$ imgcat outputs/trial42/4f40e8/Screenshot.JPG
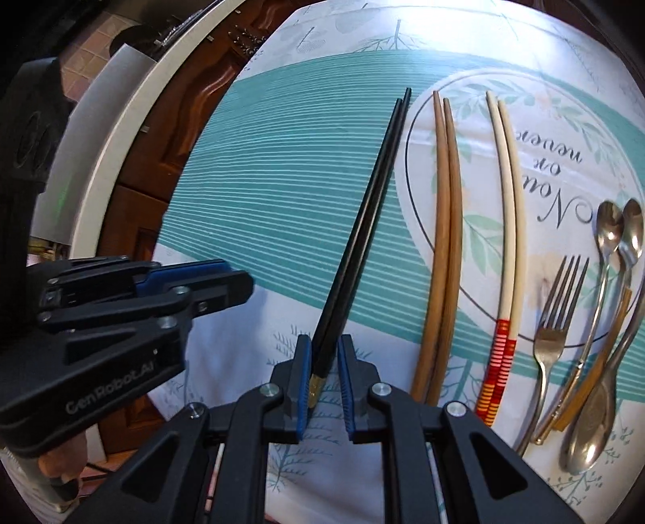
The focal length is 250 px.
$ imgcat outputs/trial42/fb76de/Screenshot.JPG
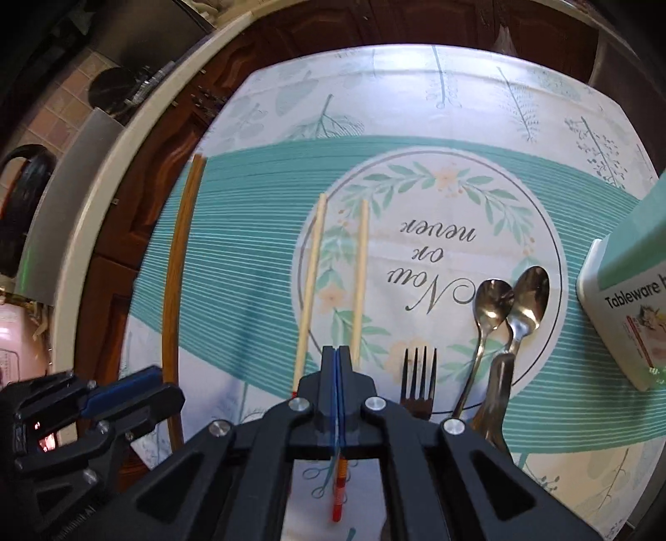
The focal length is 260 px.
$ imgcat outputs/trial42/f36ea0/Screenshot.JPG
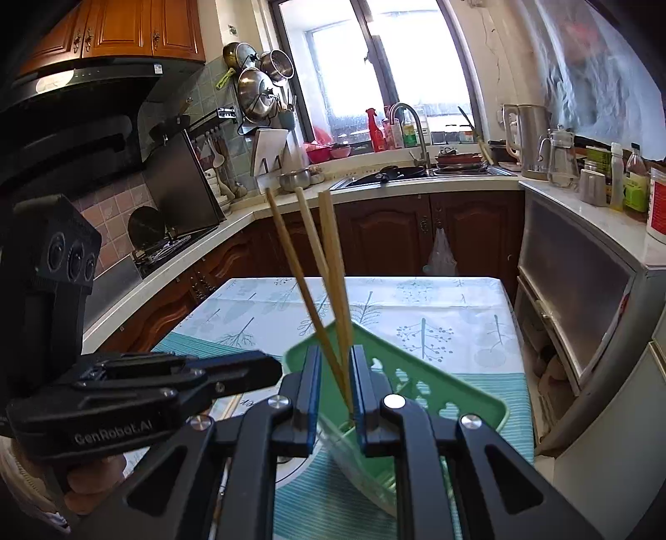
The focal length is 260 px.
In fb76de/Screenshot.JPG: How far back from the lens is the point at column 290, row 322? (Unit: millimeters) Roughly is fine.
174
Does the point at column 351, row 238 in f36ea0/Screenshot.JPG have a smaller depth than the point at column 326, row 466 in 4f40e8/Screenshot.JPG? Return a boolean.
false
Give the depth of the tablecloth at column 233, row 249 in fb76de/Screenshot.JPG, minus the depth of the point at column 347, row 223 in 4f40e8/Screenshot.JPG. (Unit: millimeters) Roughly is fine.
80
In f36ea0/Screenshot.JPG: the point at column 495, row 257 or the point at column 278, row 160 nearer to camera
point at column 495, row 257
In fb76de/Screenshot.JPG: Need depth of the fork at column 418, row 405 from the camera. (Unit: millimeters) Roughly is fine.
129
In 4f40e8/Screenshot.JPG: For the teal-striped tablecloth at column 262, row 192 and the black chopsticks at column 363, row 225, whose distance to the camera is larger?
teal-striped tablecloth
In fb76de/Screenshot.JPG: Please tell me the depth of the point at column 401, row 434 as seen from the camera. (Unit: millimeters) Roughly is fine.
64
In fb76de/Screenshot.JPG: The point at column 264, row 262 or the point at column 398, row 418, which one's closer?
point at column 398, row 418
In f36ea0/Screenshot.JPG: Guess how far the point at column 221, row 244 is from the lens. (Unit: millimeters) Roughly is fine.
817
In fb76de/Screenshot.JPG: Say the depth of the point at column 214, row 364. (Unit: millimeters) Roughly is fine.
188
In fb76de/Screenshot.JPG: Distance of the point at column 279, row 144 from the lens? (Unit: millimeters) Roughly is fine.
231
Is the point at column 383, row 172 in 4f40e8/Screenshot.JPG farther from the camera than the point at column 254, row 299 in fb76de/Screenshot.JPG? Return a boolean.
false
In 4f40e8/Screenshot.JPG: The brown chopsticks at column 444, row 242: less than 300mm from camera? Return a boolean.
true
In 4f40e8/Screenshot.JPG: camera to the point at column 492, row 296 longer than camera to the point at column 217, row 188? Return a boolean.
false
